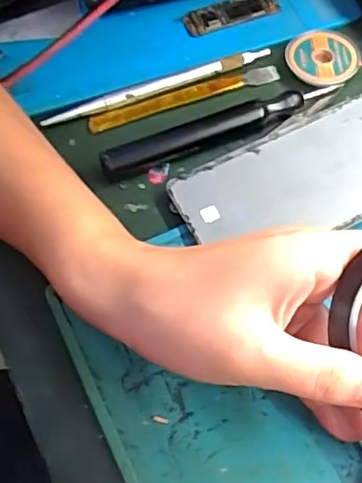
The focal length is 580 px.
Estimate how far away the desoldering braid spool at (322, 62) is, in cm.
36.0
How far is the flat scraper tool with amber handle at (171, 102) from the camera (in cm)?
35.4
